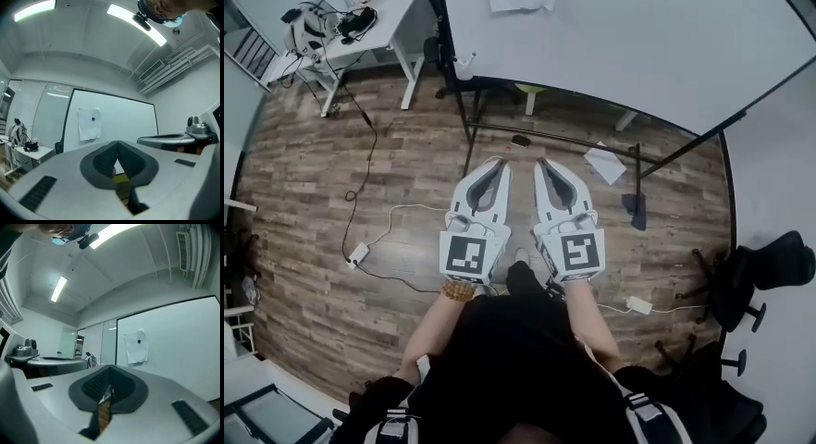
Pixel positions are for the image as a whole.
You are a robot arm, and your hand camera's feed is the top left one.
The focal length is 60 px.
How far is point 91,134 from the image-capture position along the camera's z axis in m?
0.56

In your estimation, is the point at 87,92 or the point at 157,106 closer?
the point at 87,92

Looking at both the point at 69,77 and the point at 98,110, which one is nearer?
the point at 98,110

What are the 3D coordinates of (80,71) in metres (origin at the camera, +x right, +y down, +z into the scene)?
(-0.938, -1.188, 1.755)

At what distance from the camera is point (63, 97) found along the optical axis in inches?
55.98

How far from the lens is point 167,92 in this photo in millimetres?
1740

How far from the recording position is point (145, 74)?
1721 mm

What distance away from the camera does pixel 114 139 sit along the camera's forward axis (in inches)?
23.59

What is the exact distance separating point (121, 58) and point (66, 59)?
182.4 cm

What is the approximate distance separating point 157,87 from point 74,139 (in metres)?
2.94

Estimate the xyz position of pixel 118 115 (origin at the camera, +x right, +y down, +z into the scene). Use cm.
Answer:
(9.1, 5.9, 70.1)

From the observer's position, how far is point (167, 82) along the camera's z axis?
1703 mm

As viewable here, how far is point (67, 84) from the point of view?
1519 millimetres

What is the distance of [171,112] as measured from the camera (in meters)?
1.60

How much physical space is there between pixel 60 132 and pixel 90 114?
1.14 m

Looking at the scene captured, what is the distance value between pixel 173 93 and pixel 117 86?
6.393 feet

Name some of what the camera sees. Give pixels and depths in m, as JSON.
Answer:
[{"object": "paper", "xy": [89, 124], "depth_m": 0.584}]

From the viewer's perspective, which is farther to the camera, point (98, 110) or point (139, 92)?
point (139, 92)
